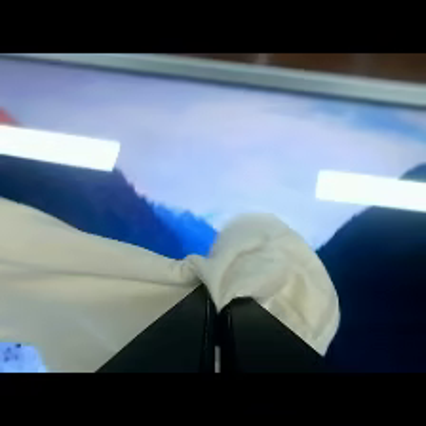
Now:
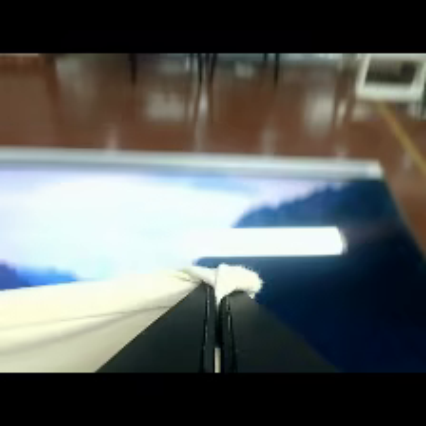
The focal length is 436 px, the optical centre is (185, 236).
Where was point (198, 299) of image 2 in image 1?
on the gripper
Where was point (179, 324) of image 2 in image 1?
on the gripper
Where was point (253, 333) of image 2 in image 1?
on the gripper
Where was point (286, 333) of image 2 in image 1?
on the gripper
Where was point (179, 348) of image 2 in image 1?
on the gripper
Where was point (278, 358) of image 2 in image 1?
on the gripper
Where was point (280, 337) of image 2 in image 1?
on the gripper
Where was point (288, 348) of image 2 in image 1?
on the gripper
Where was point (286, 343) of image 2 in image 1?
on the gripper
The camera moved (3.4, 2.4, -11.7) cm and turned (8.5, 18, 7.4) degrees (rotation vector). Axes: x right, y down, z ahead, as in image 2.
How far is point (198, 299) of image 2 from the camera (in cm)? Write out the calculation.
In image 1: it moves with the camera, so can't triangulate
Depth ≈ 15.3 cm
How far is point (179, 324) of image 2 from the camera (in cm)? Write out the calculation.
In image 1: it moves with the camera, so can't triangulate
Depth ≈ 13.0 cm
